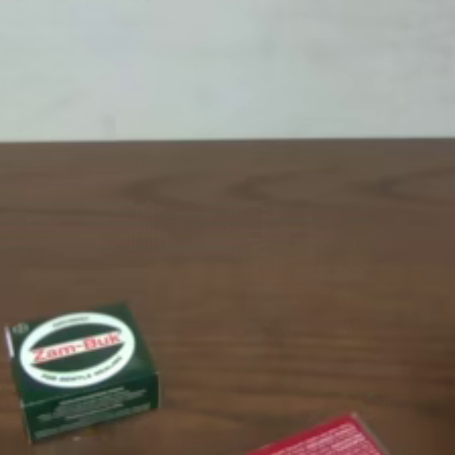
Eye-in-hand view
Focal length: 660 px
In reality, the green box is 62 millimeters wide.
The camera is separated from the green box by 311 millimeters.
